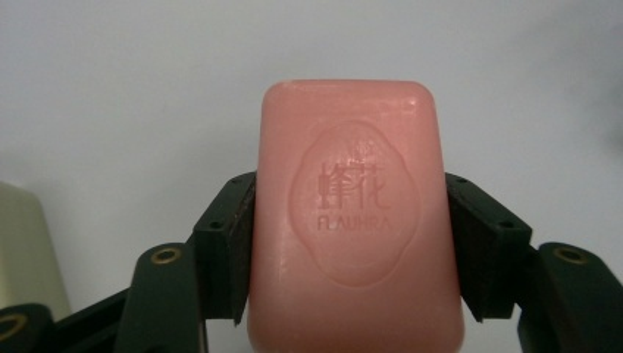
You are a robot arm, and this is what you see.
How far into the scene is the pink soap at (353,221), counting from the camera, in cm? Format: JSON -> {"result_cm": 7}
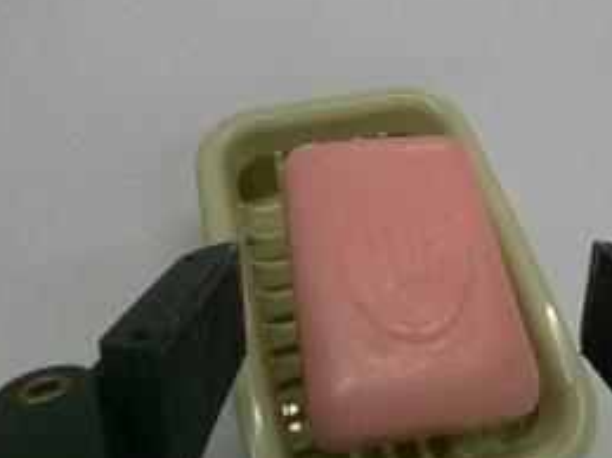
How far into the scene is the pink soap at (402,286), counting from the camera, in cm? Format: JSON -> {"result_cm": 12}
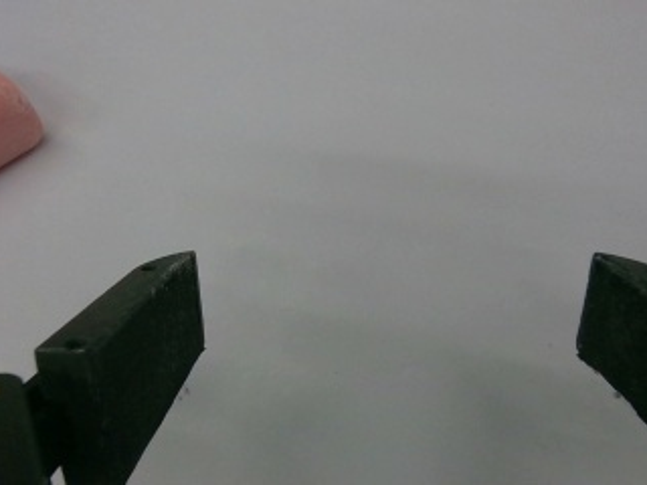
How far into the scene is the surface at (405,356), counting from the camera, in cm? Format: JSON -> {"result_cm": 12}
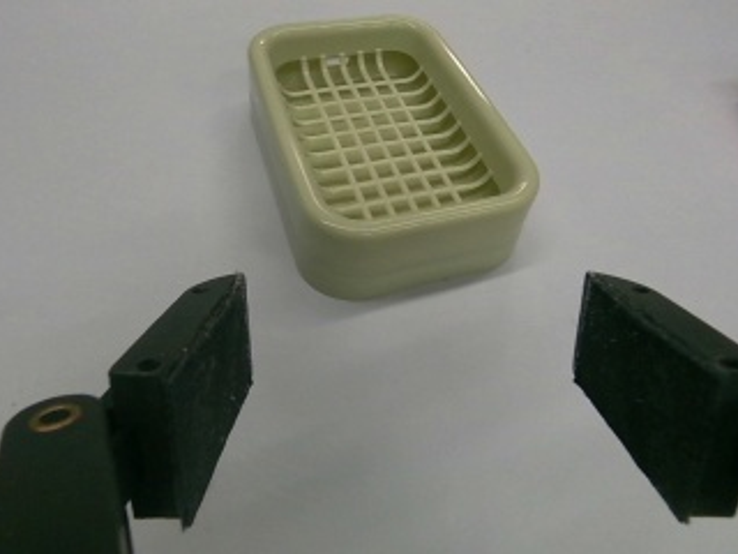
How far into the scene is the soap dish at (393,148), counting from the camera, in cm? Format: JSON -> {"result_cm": 20}
